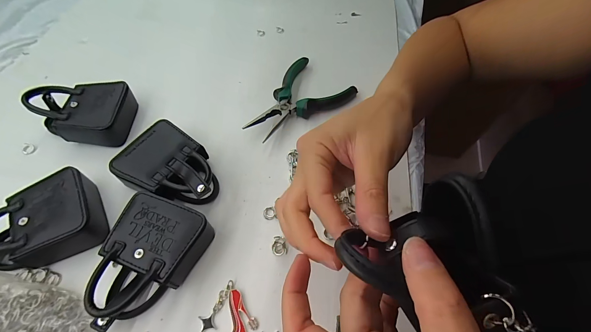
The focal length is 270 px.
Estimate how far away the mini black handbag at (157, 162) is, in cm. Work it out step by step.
Edge pixels: (132, 141), (213, 201)
Actual size across the view: about 10.4 cm
Size in pixels = sqrt((213 - 132)^2 + (201 - 141)^2) = 101 px
Depth = focal length * actual size / size in pixels = 270 * 10.4 / 101 = 27.8 cm
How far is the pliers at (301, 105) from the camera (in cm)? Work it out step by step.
Edge pixels: (304, 57), (249, 127)
Actual size across the view: about 11.7 cm
Size in pixels = sqrt((304 - 249)^2 + (127 - 57)^2) = 89 px
Depth = focal length * actual size / size in pixels = 270 * 11.7 / 89 = 35.5 cm
